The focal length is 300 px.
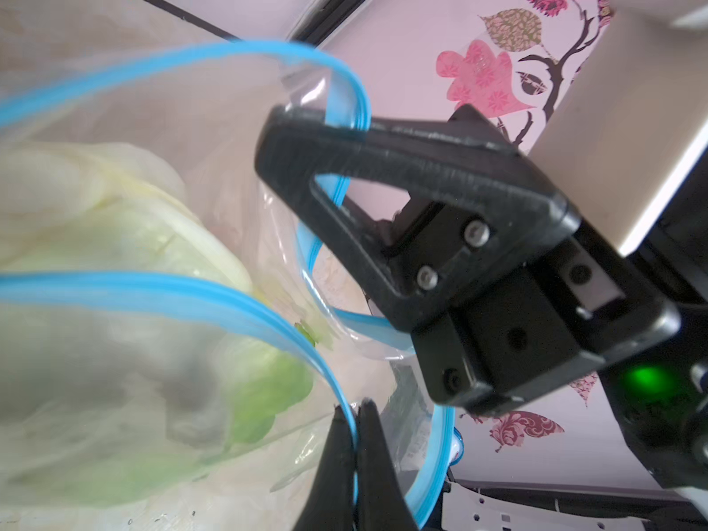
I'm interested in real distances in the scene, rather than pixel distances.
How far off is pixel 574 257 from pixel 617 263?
0.010 metres

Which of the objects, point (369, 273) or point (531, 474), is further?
point (531, 474)

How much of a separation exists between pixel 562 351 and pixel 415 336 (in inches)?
1.82

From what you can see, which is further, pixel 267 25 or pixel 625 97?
pixel 267 25

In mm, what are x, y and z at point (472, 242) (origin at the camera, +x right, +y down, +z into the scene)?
(35, -7, 88)

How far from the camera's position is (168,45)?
0.412 m

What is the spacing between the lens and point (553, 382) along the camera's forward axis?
0.088 meters

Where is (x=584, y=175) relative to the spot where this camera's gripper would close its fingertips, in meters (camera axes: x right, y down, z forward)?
(0.078, -0.075, 0.002)

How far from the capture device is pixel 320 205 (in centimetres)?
8.4

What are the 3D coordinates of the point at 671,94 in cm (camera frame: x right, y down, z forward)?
(8.1, -4.1, 7.4)

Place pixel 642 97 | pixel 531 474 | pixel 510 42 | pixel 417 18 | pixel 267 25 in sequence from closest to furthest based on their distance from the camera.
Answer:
pixel 642 97 < pixel 510 42 < pixel 417 18 < pixel 267 25 < pixel 531 474

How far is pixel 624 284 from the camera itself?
0.083 metres

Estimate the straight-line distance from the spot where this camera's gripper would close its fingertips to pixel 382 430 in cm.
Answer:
1.9

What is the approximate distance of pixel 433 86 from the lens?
54.9cm

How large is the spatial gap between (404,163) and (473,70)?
567 millimetres

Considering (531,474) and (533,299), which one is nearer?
(533,299)

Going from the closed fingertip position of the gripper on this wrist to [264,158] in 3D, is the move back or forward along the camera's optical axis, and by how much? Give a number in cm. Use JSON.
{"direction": "back", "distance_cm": 2.1}

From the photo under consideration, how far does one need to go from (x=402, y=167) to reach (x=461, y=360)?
61 mm

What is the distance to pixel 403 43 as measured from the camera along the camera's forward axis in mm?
558

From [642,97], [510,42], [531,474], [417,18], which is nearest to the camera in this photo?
[642,97]

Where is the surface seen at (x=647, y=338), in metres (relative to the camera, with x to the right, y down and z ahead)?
(0.076, 0.018, 0.078)

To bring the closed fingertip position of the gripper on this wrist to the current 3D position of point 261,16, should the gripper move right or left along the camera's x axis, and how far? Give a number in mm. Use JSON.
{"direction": "left", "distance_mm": 181}

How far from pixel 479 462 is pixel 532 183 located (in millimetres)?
774

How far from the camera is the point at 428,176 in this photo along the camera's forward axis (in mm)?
77

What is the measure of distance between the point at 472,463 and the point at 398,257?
0.758 metres

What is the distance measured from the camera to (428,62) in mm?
545

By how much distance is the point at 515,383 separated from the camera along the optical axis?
91mm
